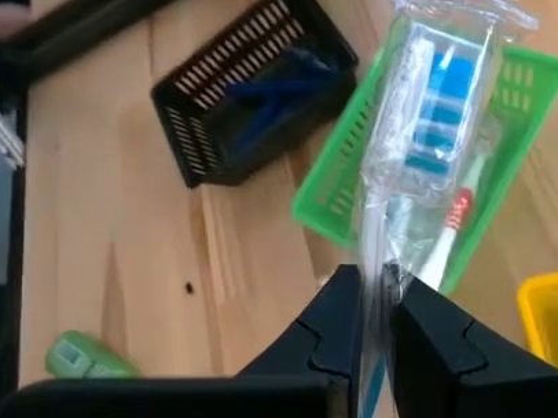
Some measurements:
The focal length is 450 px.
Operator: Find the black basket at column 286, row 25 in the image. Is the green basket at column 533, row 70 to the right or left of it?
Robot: right
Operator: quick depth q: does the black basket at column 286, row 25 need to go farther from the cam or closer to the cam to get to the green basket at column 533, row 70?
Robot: closer
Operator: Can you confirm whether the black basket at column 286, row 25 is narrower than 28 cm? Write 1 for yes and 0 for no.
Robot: 1
